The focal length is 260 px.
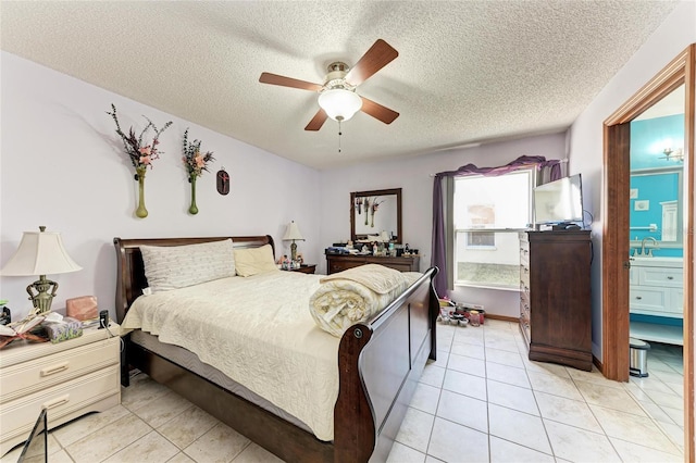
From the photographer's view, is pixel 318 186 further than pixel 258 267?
Yes

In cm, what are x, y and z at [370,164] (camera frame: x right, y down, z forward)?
(40, -119, 459)

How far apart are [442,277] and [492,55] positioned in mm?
2878

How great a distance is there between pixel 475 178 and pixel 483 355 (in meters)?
2.44

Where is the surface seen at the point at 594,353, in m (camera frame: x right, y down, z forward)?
(2.34, 1.16, 2.44)

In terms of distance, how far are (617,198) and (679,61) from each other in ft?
3.48

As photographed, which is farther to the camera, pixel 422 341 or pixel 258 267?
pixel 258 267

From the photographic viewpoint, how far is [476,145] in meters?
3.71

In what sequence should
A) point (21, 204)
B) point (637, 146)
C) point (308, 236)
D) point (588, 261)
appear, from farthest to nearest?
point (308, 236)
point (637, 146)
point (588, 261)
point (21, 204)

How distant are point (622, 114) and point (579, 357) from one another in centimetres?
207

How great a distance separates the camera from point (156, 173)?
8.70 ft

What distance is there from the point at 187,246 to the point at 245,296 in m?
1.05

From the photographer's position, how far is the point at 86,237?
2.19 m

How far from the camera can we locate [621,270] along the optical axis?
83.9 inches

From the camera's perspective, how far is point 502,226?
3.72m

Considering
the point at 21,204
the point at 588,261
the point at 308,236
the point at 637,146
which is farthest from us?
the point at 308,236

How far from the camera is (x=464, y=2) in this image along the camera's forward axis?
140cm

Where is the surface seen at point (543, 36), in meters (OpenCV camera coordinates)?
(1.25, -1.25, 1.64)

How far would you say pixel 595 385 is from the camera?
2.12 metres

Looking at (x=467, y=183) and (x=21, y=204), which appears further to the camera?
(x=467, y=183)

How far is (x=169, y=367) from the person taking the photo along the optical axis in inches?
73.9

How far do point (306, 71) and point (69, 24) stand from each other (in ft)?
4.70

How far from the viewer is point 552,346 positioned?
2451 mm
